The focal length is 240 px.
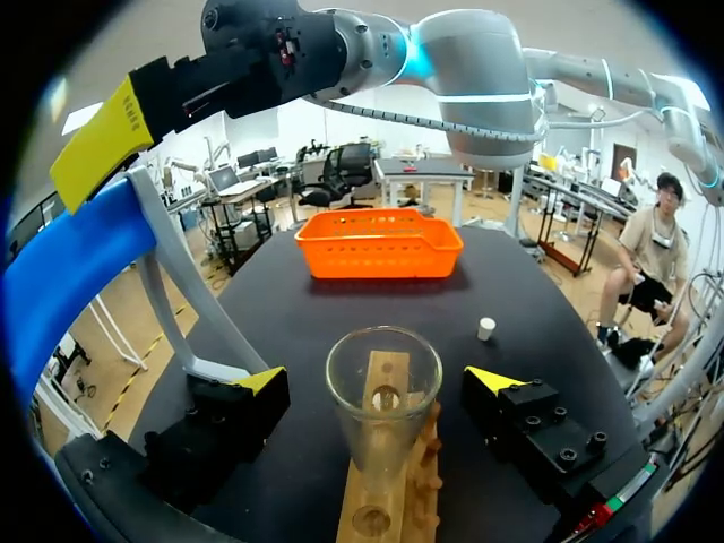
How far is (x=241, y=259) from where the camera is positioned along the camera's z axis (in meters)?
2.102

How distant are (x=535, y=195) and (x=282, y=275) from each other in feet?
16.267

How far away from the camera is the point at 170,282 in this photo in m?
2.020

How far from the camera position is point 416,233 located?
51.9 centimetres

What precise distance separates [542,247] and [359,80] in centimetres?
264.7

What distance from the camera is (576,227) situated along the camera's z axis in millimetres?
2662

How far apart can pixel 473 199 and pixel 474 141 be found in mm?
4046

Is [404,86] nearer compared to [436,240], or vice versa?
[436,240]

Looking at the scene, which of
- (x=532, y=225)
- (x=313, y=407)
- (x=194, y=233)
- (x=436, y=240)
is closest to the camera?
(x=313, y=407)

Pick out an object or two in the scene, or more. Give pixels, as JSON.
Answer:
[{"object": "tube", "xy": [382, 396]}]

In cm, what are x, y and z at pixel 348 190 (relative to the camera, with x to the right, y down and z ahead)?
(-27.1, -101.3, 248.8)

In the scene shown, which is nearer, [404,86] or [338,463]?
[338,463]

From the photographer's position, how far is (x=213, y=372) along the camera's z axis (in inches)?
9.83

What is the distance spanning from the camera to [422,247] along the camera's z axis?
38.6 cm

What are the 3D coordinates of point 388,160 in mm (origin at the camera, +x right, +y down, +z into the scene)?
(160, -1333, 2360)

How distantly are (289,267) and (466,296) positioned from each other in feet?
1.171

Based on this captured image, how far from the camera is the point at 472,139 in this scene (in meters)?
0.179

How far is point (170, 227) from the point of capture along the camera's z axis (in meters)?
0.141
